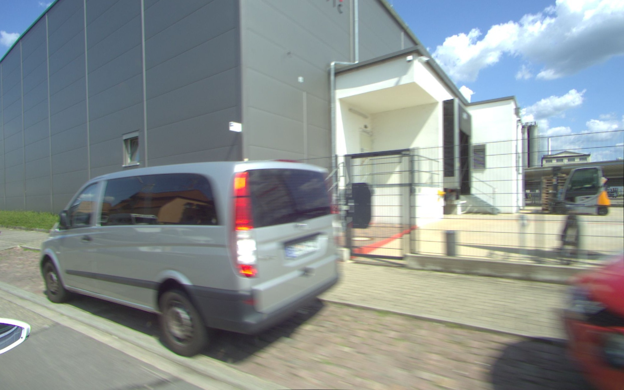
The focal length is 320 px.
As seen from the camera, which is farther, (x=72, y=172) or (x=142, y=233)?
(x=72, y=172)

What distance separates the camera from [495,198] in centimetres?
1589

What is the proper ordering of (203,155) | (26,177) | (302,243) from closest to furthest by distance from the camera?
(302,243) < (203,155) < (26,177)

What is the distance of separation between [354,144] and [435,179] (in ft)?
11.6

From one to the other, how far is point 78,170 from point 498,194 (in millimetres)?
20380

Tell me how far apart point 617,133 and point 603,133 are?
0.19 meters

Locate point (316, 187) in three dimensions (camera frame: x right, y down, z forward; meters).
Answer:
(0.04, -0.16, 4.00)

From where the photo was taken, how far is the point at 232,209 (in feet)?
8.90

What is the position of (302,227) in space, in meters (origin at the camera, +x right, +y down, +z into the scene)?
(-0.10, 0.26, 3.35)

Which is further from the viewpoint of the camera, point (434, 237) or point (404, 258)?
point (434, 237)

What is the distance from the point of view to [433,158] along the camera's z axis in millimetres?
12855

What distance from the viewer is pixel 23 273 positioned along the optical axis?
23.1ft

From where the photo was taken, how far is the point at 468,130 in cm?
1426

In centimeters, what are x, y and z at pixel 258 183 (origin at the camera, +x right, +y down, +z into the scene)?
(-49, -15, 289)

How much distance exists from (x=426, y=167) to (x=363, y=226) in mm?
7727

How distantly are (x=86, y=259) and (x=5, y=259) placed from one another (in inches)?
274

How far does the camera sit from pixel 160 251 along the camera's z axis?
10.6ft

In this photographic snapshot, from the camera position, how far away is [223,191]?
9.19ft

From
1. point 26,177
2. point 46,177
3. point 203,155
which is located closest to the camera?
point 203,155

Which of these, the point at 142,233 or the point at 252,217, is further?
the point at 142,233

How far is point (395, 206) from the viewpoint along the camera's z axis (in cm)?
1081

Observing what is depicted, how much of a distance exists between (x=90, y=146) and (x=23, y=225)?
6.09m

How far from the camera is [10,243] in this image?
35.7 ft
